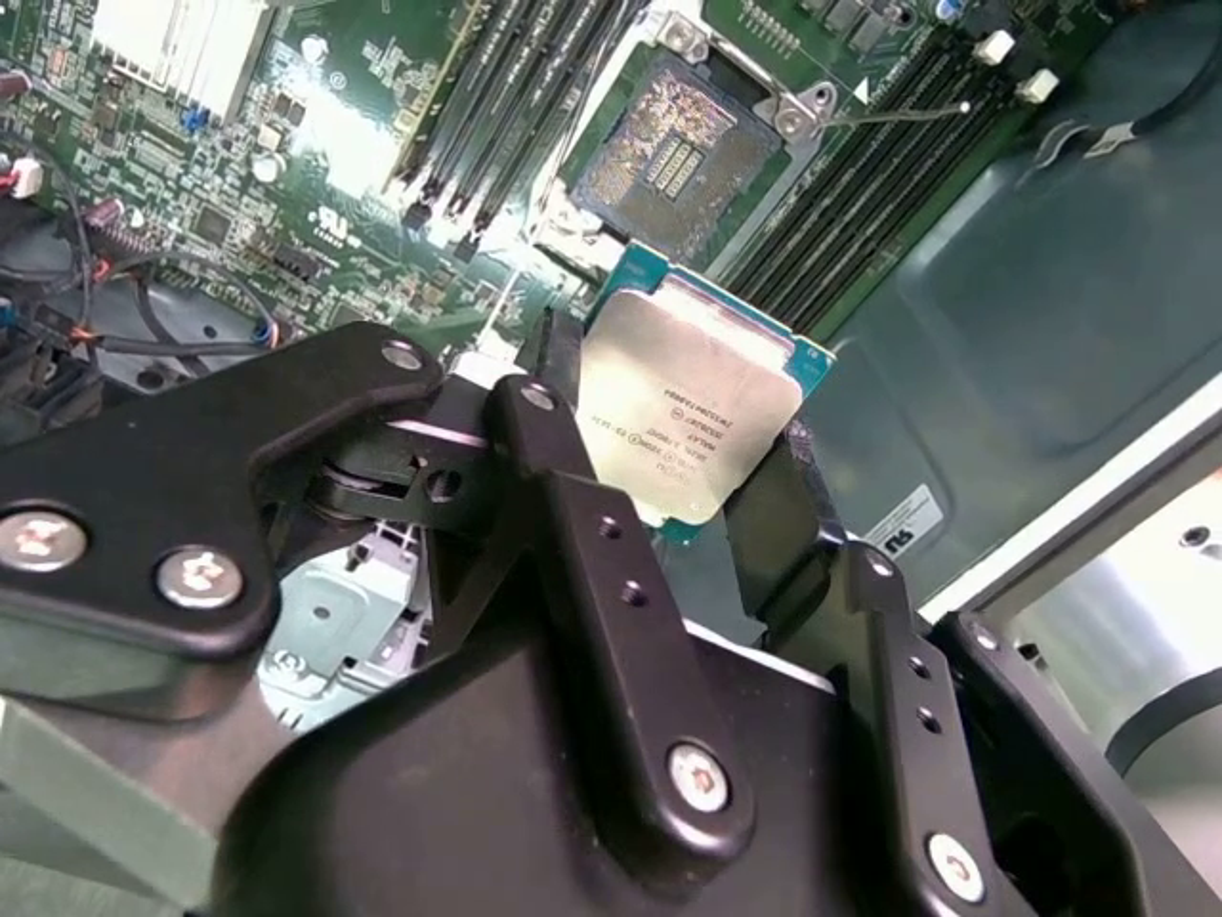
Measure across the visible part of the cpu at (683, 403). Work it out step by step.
Actual span ≈ 4.2 cm
Endpoints: (581, 343), (764, 451)
Span in the image = √((764 - 581)² + (451 - 343)²) = 212 px
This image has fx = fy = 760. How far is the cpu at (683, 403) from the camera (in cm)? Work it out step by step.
Depth = focal length × actual span / span in the image = 760 × 4.2 / 212 = 15.1 cm
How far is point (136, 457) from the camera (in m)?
0.068
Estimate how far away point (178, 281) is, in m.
0.295
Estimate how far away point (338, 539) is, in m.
0.100
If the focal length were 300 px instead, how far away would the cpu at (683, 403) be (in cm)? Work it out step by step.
Depth = focal length × actual span / span in the image = 300 × 4.2 / 212 = 5.9 cm
